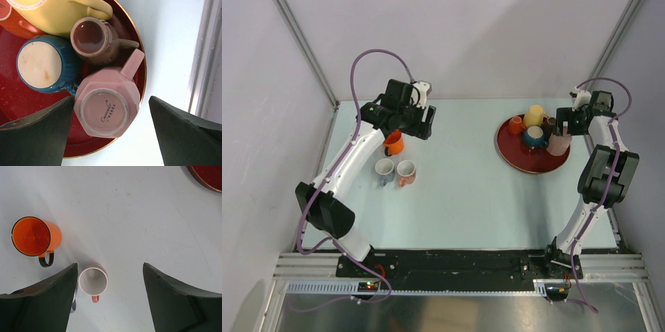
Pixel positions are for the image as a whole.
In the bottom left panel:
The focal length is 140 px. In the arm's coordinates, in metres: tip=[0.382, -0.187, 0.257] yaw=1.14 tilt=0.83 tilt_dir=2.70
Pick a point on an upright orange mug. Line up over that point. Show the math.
Upright orange mug: at (33, 236)
Where the gripper would land: (110, 251)
Offset right in the picture ~ -0.211 m
Offset up in the picture ~ 0.043 m
Picture right, in the arm's axes = (cos(yaw), sin(yaw)) = (cos(1.14), sin(1.14)) = (0.418, 0.909)
Picture up, in the arm's axes = (-sin(yaw), cos(yaw)) = (-0.909, 0.418)
Move = offset right * picture right + offset up * picture up = -0.211 * (0.418, 0.909) + 0.043 * (-0.909, 0.418) = (-0.127, -0.174) m
New position = tip + move = (0.382, -0.187) + (-0.127, -0.174) = (0.255, -0.361) m
Distance to move = sqrt((-0.127)**2 + (-0.174)**2) = 0.215 m
Lined up before the move (within 0.02 m)? 0.215 >= 0.02, so no
